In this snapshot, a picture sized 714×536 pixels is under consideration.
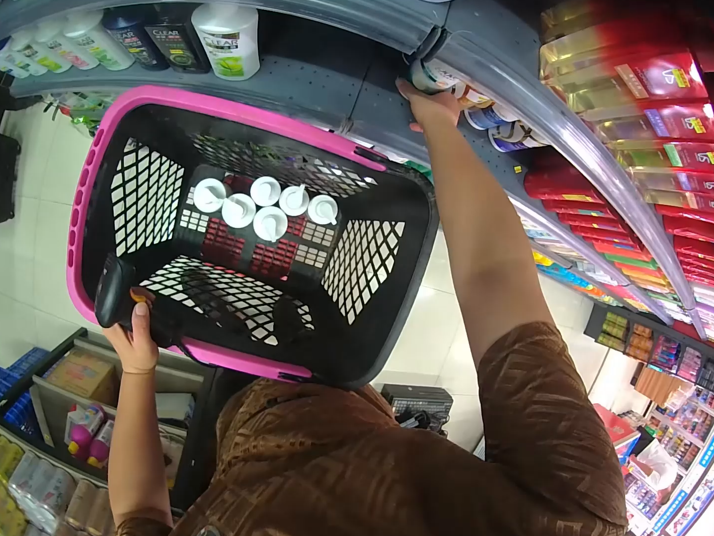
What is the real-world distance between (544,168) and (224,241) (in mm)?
861

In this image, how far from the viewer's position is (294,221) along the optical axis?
84.9 centimetres

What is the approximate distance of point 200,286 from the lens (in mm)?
598

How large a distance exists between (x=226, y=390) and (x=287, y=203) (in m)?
0.476

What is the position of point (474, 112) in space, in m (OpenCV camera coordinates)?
(0.243, -0.325, 0.540)

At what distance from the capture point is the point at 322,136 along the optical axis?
1.306ft

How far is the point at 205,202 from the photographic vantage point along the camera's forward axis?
58.0 cm

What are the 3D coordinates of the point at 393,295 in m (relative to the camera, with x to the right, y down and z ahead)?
(0.061, 0.046, 0.514)

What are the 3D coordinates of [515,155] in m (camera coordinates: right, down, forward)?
(0.366, -0.267, 0.606)

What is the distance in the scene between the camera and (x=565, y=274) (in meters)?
1.376

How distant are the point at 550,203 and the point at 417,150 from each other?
35.9 centimetres

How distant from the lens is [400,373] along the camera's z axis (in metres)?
1.508

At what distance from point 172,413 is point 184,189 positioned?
0.905 m

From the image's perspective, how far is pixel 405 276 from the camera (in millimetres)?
497

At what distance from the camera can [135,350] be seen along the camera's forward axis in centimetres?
30.6

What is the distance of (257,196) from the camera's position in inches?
24.22

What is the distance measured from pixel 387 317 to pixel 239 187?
56.8cm

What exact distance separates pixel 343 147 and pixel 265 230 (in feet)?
0.886
